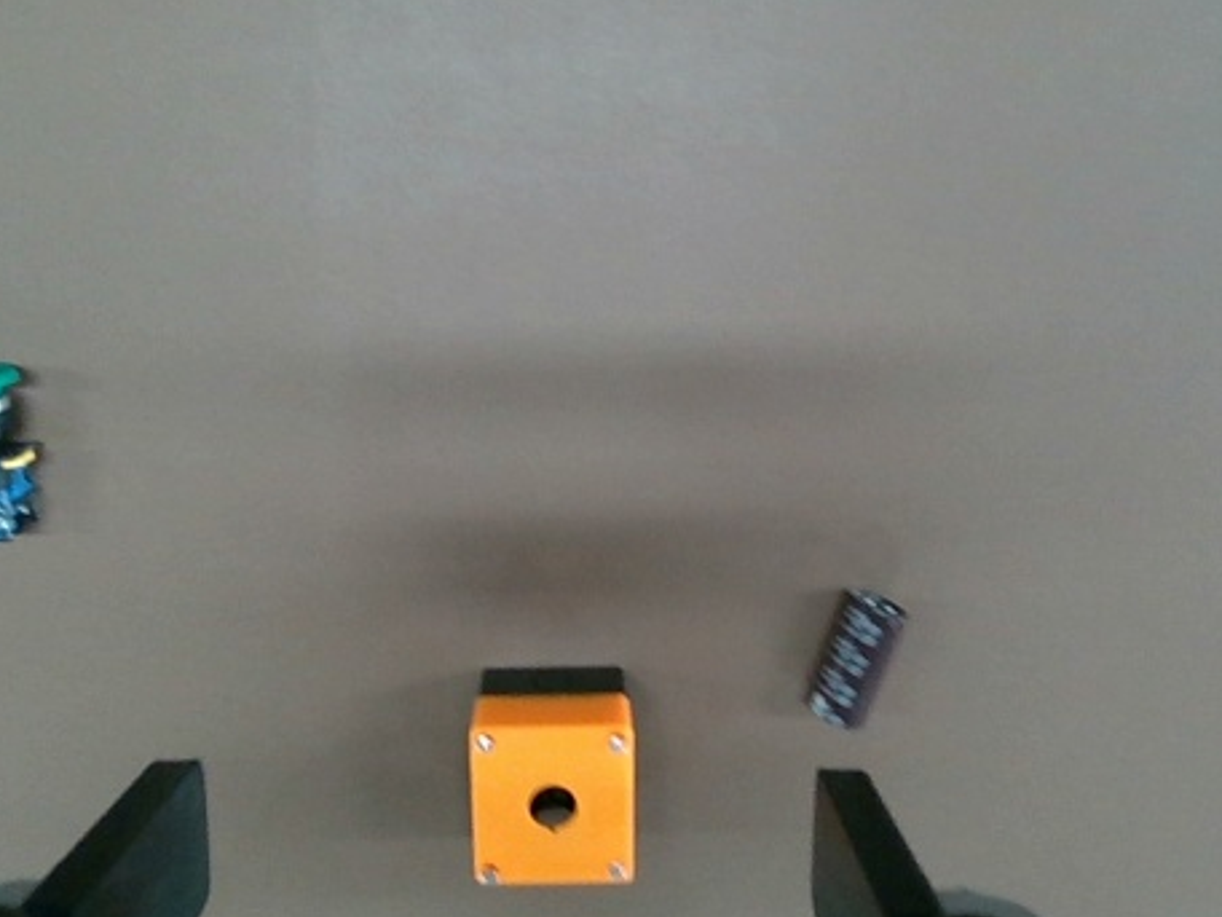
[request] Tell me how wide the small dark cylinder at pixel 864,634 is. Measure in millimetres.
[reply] 30
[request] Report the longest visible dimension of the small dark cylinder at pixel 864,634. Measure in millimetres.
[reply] 67
